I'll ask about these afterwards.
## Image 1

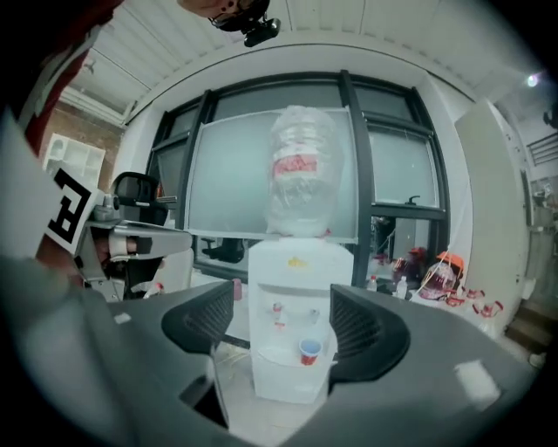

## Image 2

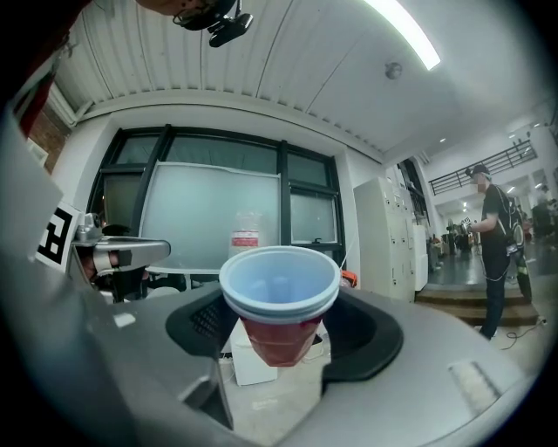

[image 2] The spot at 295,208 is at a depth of 171.8 cm.
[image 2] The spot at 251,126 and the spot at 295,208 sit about 127.2 cm from each other.
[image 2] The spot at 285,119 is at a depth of 148.5 cm.
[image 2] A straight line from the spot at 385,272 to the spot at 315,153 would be 196.7 cm long.
